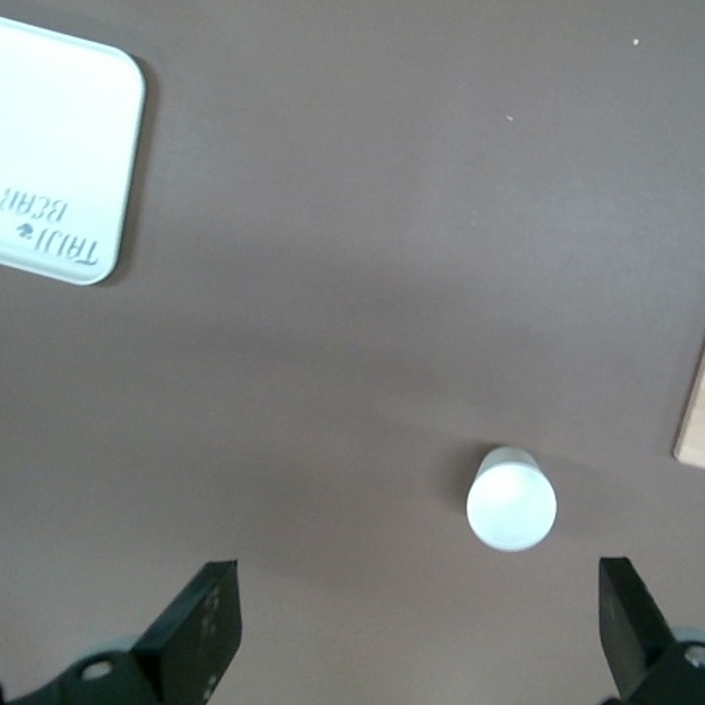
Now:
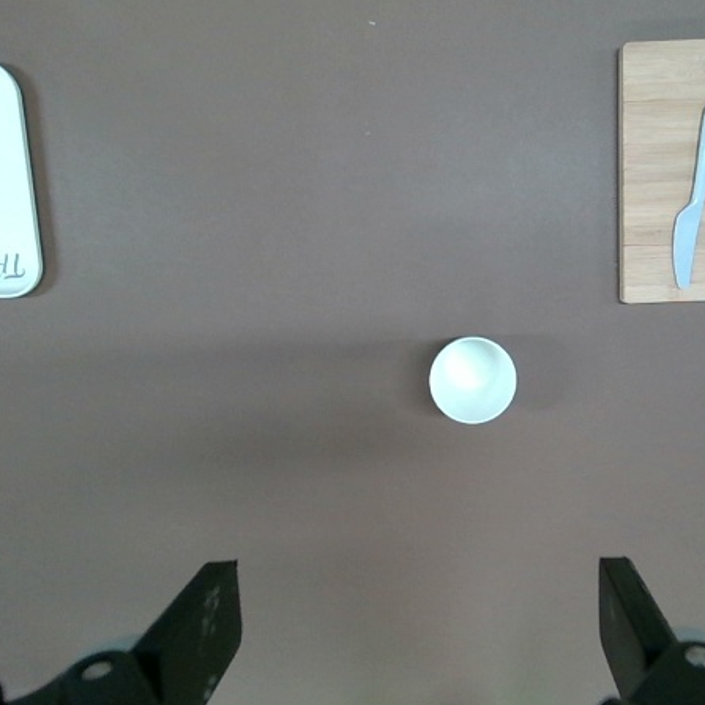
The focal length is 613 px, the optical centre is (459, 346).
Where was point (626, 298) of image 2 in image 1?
[681, 457]
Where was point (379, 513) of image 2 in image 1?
[375, 590]
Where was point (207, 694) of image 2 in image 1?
on the gripper
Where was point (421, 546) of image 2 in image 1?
[407, 633]
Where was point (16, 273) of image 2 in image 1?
[88, 260]
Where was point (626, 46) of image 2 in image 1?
out of view
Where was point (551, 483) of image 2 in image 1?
[552, 610]
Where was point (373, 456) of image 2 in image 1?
[385, 535]
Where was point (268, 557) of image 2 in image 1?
[254, 601]
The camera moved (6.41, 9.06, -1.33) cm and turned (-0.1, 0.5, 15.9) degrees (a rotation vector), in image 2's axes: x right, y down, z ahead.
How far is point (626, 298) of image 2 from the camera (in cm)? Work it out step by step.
Same point in image 1: (681, 457)
Lens distortion: small
Without the rotation = (681, 457) rotated by (0.1, -0.5, -15.9) degrees = (697, 391)
Disparity in y = 391 - 298 = 93 px
Pixels from centre = 391 - 346 = 45 px
Depth = (focal length · move down - pixels from centre · move ahead) / disparity = (613 · 9.06 - 45 · (-1.33)) / 93 = (5553.78 - (-59.85)) / 93 = 5613.63 / 93 = 60.4 cm
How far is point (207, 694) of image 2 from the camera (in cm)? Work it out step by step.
Same point in image 1: it moves with the camera, so can't triangulate
Depth ≈ 13.1 cm
